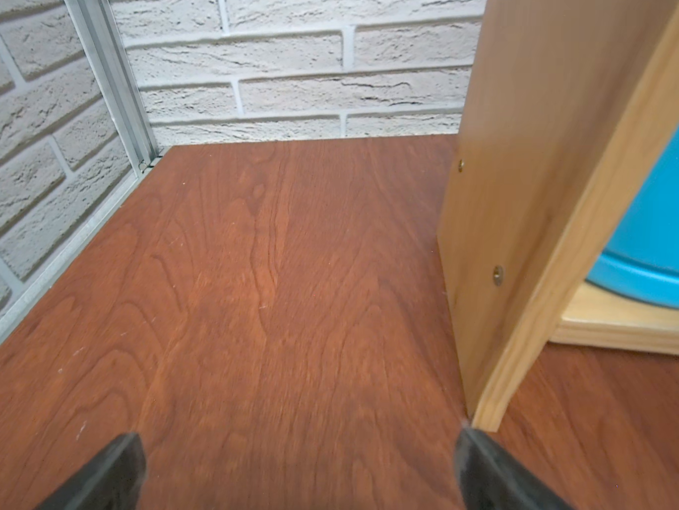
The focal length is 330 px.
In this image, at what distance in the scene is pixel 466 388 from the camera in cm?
18.8

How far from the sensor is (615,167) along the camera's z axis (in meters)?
0.09

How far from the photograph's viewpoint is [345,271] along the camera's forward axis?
0.870ft

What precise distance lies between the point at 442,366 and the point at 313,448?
0.09 metres

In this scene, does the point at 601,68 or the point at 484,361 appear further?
the point at 484,361

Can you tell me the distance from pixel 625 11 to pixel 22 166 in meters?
0.43

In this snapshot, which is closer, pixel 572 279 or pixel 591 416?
pixel 572 279

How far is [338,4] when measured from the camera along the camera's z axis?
38.8 centimetres

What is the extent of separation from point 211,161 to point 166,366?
27.6cm

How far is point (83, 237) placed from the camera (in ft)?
1.17

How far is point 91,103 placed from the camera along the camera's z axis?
1.254 ft

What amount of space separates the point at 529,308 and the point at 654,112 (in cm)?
6.3

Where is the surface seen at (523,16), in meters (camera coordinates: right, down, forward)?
(0.074, -0.091, 0.146)

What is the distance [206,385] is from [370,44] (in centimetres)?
40.2

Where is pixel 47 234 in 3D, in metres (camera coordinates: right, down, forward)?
(-0.313, -0.021, 0.324)

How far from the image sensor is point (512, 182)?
5.59 inches

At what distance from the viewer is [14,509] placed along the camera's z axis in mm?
144

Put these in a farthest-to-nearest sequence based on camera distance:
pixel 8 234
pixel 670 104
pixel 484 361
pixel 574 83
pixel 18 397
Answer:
1. pixel 8 234
2. pixel 18 397
3. pixel 484 361
4. pixel 574 83
5. pixel 670 104

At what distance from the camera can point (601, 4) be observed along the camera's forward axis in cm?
9.6

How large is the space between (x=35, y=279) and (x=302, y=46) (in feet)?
1.28

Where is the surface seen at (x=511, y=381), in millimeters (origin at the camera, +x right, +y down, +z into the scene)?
(73, 51, 154)

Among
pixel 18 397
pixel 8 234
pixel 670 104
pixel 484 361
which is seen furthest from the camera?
pixel 8 234

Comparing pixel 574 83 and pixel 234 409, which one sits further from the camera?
pixel 234 409
